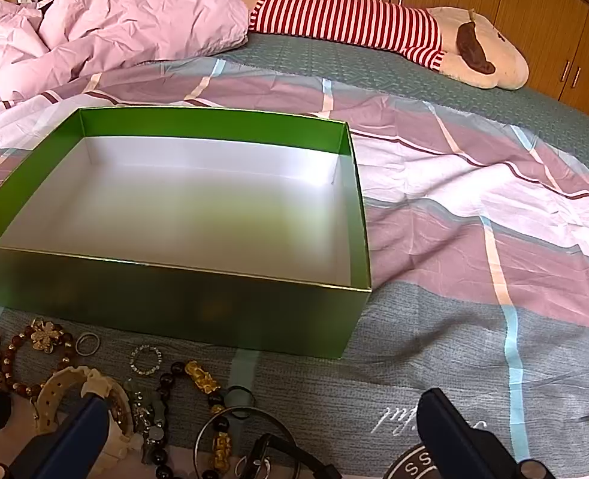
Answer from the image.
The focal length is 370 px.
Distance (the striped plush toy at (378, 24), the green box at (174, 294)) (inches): 39
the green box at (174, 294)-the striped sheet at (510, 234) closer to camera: green box
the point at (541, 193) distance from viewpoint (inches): 18
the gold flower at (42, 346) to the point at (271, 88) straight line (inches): 20
